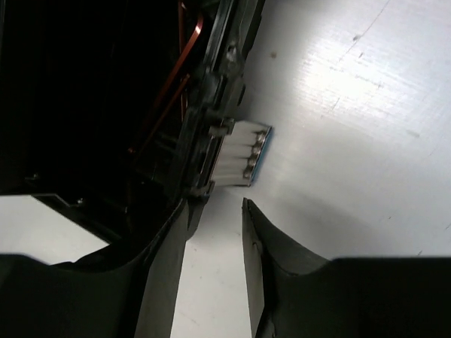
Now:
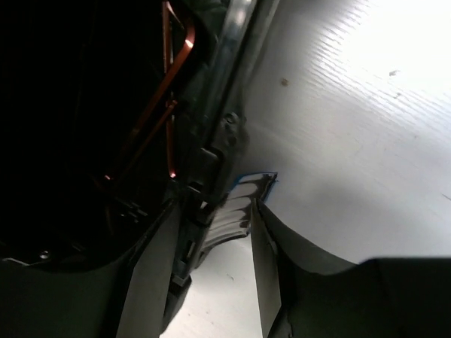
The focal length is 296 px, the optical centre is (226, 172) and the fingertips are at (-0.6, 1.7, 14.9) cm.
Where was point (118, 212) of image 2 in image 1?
[138, 181]
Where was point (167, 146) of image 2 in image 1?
[181, 116]
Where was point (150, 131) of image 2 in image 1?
[167, 104]
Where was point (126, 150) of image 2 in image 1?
[147, 124]
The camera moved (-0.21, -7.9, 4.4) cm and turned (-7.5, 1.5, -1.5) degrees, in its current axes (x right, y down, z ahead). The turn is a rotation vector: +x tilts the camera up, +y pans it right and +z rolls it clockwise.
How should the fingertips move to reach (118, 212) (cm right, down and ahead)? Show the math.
Same point in image 1: (138, 181)
Lens distortion: small
With the camera's turn undone = (138, 181) rotated by (7.5, -1.5, 1.5) degrees = (129, 140)
Shift in y = 140 − 212 = -72 px
Pixels from centre = 140 − 172 = -32 px
Depth = (focal length × move down − pixels from centre × move ahead) / shift = (296 × (-7.9) − (-32) × 4.4) / (-72) = (-2338.4 − (-140.8)) / (-72) = -2197.6 / (-72) = 30.5 cm
Right of the camera = (x − centre x) × depth / focal length = (118 − 226) × 30.5 / 296 = -11.1 cm
Down from the camera = (y − centre y) × depth / focal length = (212 − 172) × 30.5 / 296 = 4.1 cm
From the fingertips = (right, down, depth) − fingertips = (-11.1, 4.1, 30.5) − (-0.6, 1.7, 14.9) = (-10.5, 2.4, 15.6) cm
Between the fingers? no
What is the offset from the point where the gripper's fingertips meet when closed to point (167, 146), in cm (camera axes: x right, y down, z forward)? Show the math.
Same point in image 1: (181, 116)
Lens distortion: small
With the camera's turn undone = (181, 116) rotated by (7.5, -1.5, 1.5) degrees = (173, 73)
Shift in y = 73 − 146 = -73 px
Pixels from centre = 73 − 172 = -99 px
Depth = (focal length × move down − pixels from centre × move ahead) / shift = (296 × (-7.9) − (-99) × 4.4) / (-73) = (-2338.4 − (-435.6)) / (-73) = -1902.8 / (-73) = 26.1 cm
Right of the camera = (x − centre x) × depth / focal length = (167 − 226) × 26.1 / 296 = -5.2 cm
Down from the camera = (y − centre y) × depth / focal length = (146 − 172) × 26.1 / 296 = -2.3 cm
From the fingertips = (right, down, depth) − fingertips = (-5.2, -2.3, 26.1) − (-0.6, 1.7, 14.9) = (-4.6, -4.0, 11.2) cm
Between the fingers? no
